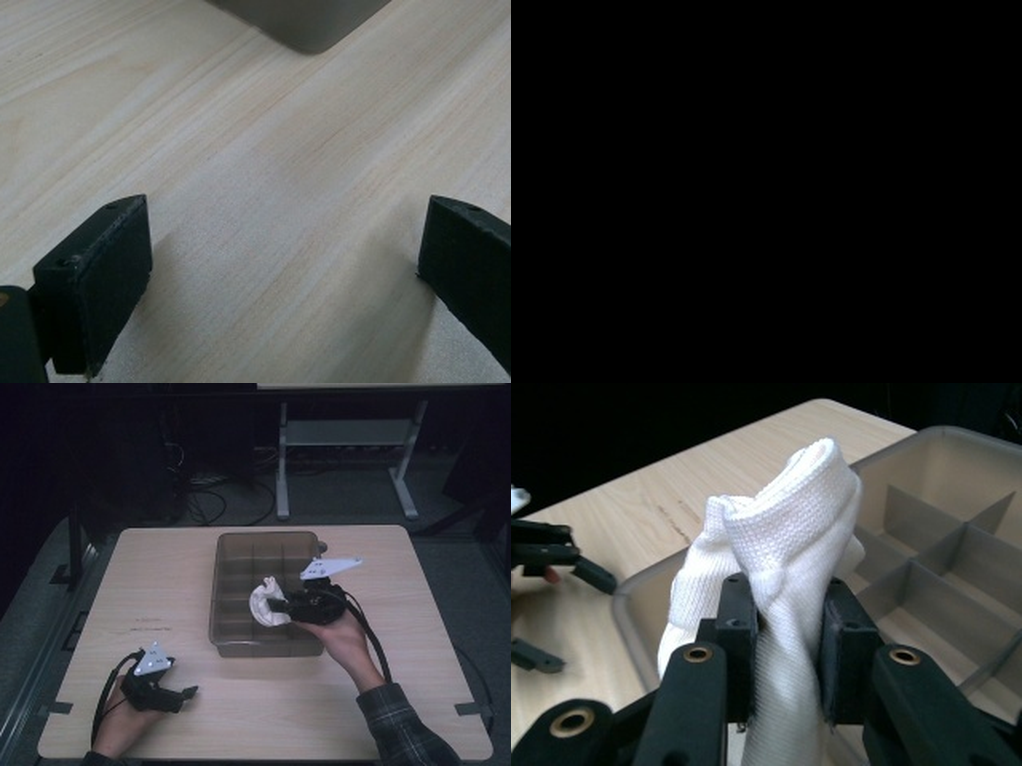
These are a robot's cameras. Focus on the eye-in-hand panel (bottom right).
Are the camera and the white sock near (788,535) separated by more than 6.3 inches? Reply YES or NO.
NO

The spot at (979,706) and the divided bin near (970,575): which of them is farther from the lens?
The divided bin near (970,575)

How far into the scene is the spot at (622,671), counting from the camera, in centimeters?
26.2 centimeters

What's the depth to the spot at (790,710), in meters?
0.080 meters

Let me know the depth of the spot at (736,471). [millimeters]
440 millimeters

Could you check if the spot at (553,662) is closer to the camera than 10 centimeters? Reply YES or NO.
NO

